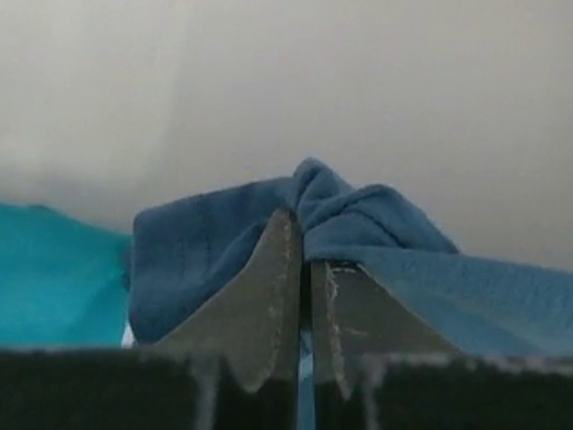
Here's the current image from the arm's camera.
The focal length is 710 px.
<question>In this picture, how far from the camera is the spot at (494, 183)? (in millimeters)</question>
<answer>about 446 mm</answer>
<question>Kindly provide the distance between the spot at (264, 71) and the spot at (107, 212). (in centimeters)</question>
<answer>about 12.9 cm</answer>
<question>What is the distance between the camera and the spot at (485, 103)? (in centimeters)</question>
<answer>about 45.9 cm</answer>
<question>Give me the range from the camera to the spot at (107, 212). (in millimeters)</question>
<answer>about 407 mm</answer>
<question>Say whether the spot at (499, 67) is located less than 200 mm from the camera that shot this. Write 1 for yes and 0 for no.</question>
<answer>0</answer>
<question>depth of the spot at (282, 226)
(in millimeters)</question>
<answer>about 136 mm</answer>
